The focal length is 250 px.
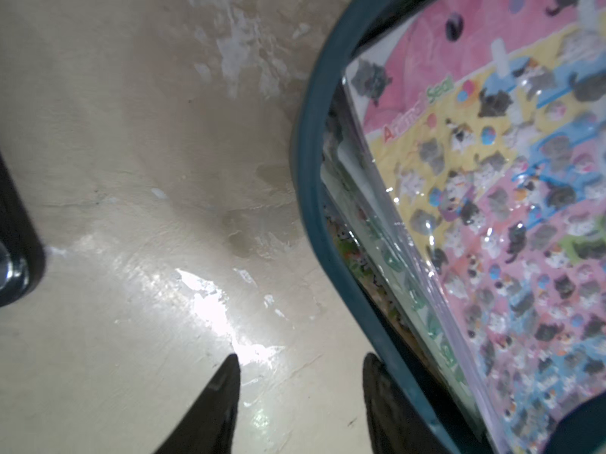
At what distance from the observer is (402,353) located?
0.396ft

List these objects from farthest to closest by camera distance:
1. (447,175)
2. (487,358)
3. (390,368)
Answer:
(487,358)
(447,175)
(390,368)

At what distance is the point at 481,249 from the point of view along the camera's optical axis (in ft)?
0.389

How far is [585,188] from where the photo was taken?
0.114 meters

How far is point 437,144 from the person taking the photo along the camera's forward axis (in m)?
0.100

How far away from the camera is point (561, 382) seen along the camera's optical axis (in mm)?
144

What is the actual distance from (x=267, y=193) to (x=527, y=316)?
0.482 ft

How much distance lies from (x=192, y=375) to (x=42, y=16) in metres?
0.162

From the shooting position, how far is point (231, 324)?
0.465 feet

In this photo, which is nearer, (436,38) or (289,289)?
(436,38)

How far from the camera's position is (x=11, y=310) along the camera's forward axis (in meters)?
0.112

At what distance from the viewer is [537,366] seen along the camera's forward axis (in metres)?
0.142

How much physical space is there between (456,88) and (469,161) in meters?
0.028

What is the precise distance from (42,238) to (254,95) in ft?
0.355

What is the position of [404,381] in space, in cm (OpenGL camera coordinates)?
(3.1, -4.5, -8.0)

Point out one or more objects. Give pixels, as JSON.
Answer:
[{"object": "outer wall", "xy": [308, 165]}]

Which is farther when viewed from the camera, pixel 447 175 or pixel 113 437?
pixel 113 437

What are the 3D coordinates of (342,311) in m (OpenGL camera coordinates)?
(0.024, -0.049, -0.160)
